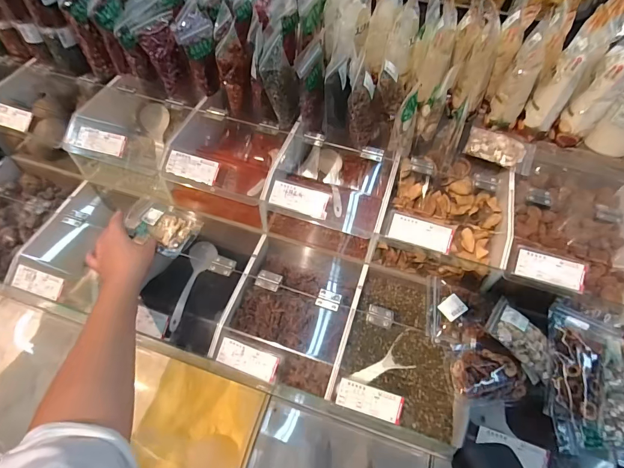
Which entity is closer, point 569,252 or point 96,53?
point 569,252

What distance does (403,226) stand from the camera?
1.907 feet

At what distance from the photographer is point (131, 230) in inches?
26.81

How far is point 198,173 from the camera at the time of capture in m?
0.647

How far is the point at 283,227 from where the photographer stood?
0.657 meters

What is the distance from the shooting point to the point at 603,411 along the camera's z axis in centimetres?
50.1

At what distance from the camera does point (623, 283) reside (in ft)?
1.834

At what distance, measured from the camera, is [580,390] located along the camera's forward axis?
0.499 meters

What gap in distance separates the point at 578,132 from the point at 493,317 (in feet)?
1.219

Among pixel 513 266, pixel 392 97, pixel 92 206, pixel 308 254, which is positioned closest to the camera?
pixel 513 266

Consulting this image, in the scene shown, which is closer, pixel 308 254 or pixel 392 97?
pixel 392 97

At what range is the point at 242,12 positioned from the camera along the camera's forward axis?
0.731 meters

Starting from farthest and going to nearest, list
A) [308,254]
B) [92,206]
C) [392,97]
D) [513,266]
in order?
[92,206]
[308,254]
[392,97]
[513,266]

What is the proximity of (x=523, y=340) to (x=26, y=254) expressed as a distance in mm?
850

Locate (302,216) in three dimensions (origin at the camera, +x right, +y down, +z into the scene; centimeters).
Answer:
(-1.6, -2.9, 61.7)

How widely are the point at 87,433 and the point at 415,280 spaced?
1.664 ft

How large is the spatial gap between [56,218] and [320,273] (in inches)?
20.62

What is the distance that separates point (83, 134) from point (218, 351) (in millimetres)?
462

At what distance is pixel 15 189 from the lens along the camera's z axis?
2.540 feet

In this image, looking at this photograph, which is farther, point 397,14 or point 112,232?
point 397,14

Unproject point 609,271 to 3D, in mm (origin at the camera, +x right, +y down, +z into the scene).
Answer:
(475, 60, 584)

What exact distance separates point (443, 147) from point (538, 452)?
1.545ft

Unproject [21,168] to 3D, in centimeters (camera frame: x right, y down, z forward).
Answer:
(-63.8, -14.4, 80.6)
